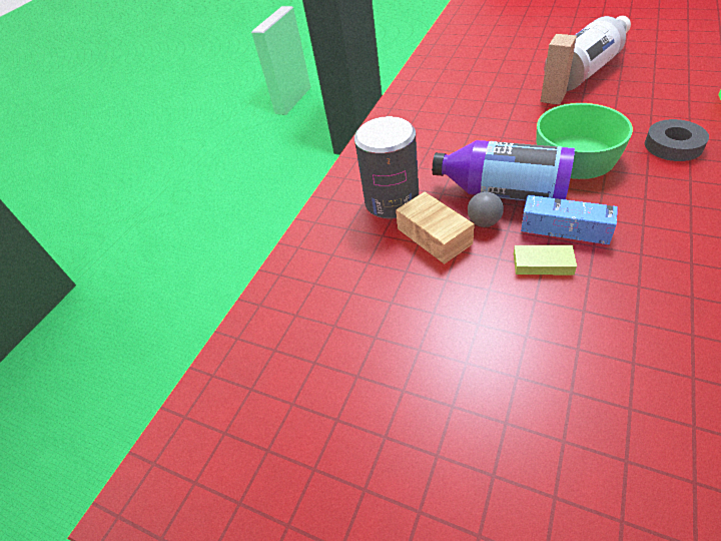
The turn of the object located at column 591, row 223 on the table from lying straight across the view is 21°.
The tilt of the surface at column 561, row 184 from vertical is 20°.
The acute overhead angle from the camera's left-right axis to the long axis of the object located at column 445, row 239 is 53°.
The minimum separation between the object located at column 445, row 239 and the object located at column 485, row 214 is 1.6 centimeters.
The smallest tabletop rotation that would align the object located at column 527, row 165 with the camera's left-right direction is 20°.
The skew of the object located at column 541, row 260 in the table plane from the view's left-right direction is 7°.
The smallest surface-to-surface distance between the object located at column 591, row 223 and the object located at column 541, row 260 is 2.4 centimeters.
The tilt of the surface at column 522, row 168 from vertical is 44°.
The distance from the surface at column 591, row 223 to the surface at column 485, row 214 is 11.7 centimeters.
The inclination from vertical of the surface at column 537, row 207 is 89°.
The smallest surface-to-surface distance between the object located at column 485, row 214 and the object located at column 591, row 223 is 2.4 centimeters.
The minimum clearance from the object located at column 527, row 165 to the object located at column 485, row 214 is 0.9 centimeters.
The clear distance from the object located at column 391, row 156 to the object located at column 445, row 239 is 0.9 centimeters.
